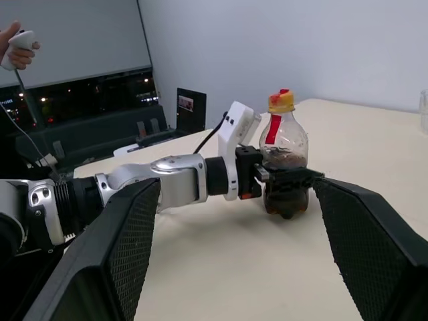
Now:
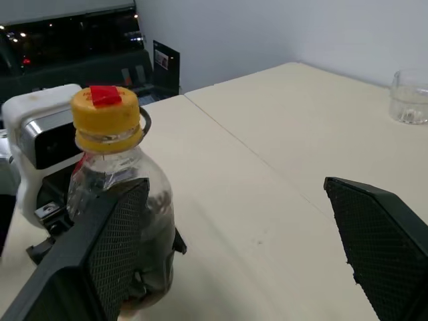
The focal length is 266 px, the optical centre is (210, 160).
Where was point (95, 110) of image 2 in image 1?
moved
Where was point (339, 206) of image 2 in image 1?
on the gripper
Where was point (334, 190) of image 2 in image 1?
on the gripper
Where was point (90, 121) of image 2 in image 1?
moved
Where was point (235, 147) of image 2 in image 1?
hidden
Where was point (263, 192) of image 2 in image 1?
hidden
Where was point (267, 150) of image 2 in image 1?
[311, 166]
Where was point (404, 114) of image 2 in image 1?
out of view
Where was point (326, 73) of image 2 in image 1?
[347, 104]
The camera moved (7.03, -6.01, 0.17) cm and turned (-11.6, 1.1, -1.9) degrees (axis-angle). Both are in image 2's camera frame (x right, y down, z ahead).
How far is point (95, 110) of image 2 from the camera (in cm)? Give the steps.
In image 1: it moved, so can't triangulate
Estimated depth ≈ 10.3 cm
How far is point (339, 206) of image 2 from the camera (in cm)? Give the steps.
In image 1: it moves with the camera, so can't triangulate
Estimated depth ≈ 9.3 cm
